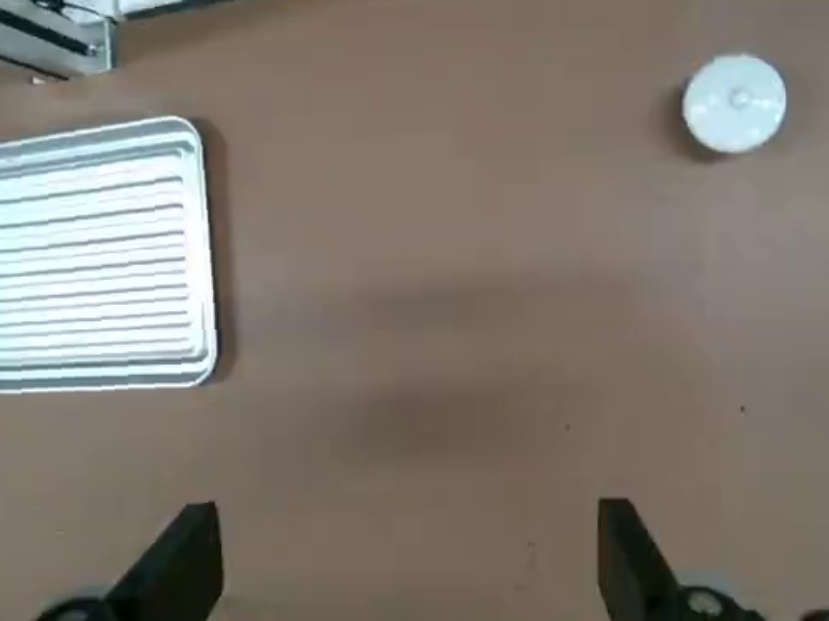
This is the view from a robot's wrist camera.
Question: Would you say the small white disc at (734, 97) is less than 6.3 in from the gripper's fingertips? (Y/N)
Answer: N

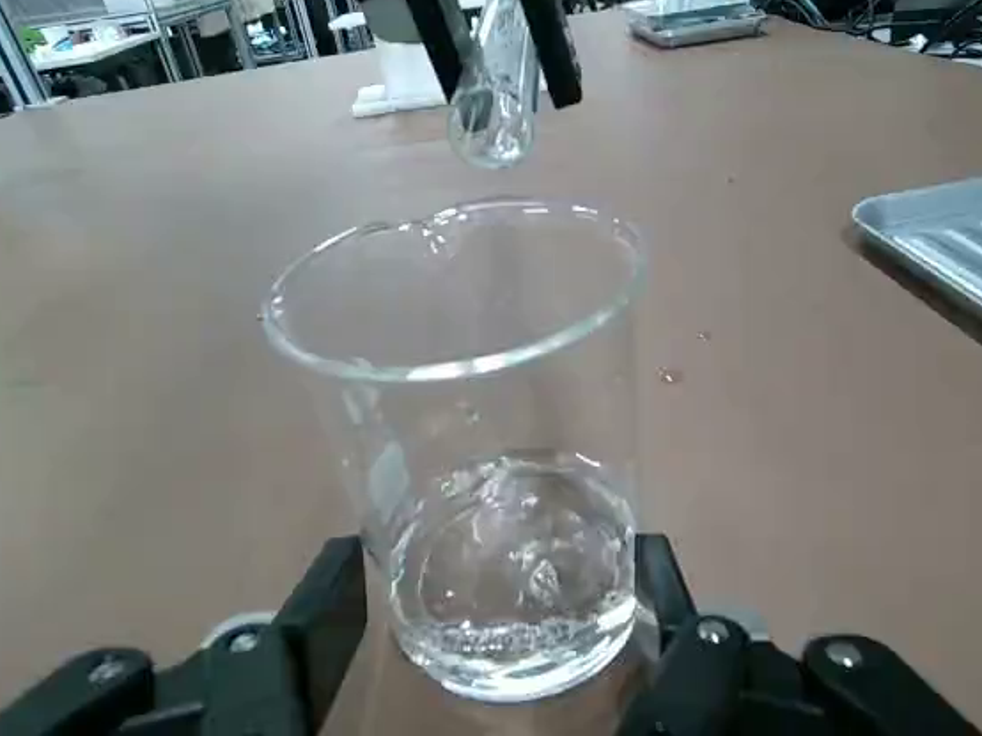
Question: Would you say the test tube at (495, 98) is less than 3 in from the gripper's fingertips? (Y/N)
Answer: N

